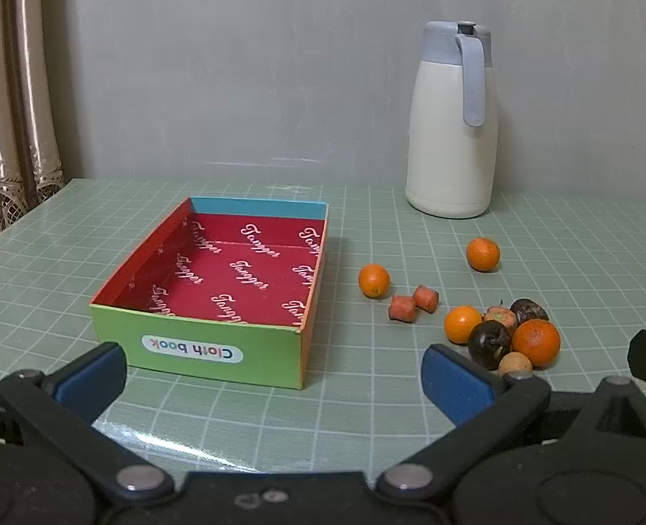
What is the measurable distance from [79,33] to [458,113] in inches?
26.60

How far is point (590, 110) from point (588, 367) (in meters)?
0.53

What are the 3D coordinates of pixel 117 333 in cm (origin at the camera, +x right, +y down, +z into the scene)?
(-15.5, 5.6, 32.1)

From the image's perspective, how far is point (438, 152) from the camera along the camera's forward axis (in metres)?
0.58

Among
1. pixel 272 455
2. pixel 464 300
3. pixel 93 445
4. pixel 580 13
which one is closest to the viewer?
pixel 93 445

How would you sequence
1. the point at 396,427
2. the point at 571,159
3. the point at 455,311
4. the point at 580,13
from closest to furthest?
the point at 396,427 < the point at 455,311 < the point at 580,13 < the point at 571,159

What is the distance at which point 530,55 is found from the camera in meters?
0.63

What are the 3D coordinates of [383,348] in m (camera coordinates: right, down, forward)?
(0.051, 0.072, 0.378)

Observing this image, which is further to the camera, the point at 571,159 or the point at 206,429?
the point at 571,159

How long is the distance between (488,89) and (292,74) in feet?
1.04

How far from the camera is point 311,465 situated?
26.9cm

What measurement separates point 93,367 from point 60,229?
550 millimetres

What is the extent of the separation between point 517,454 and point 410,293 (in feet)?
1.28

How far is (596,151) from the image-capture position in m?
0.69

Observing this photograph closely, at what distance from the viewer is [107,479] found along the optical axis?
57 mm

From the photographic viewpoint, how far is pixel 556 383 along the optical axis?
0.33 meters

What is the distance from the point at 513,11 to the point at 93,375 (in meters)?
0.75

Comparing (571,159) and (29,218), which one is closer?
(29,218)

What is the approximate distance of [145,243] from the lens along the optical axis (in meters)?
0.41

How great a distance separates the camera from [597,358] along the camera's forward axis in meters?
0.35

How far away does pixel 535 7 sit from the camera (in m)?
0.60

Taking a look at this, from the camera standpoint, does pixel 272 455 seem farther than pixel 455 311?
No

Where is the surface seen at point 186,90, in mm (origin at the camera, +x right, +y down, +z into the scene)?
(-230, -294, 718)
